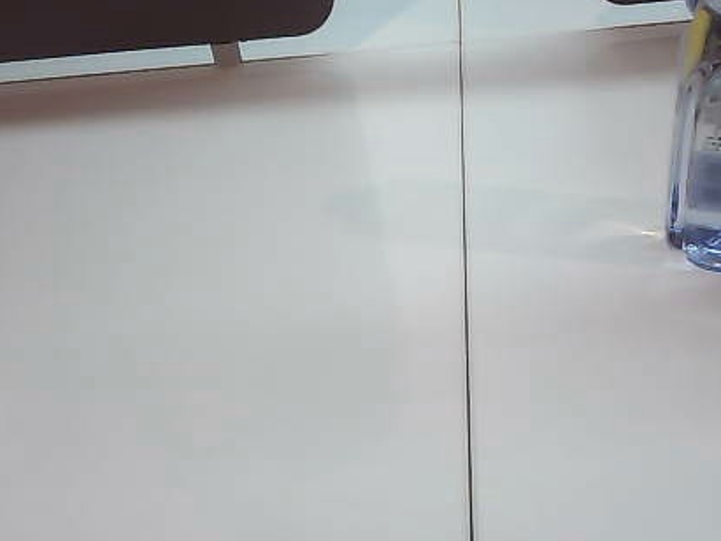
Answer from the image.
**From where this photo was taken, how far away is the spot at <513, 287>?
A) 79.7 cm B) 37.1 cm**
B

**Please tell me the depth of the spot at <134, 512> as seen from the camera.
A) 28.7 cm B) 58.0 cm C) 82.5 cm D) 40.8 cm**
A

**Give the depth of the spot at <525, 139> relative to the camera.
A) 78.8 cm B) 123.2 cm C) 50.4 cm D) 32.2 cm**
C

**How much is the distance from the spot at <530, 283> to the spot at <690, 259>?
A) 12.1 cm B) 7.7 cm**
B

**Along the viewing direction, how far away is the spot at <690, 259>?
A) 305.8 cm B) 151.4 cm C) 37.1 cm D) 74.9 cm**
C

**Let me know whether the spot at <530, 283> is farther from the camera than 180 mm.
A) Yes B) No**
A

